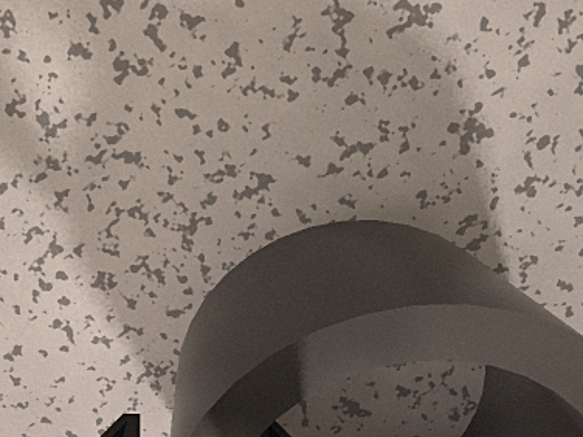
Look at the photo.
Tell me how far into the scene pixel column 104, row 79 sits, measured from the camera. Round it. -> ~12 cm
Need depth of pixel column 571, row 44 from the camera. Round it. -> ~13 cm
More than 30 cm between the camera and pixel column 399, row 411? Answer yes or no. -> no
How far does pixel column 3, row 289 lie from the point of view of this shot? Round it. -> ~13 cm
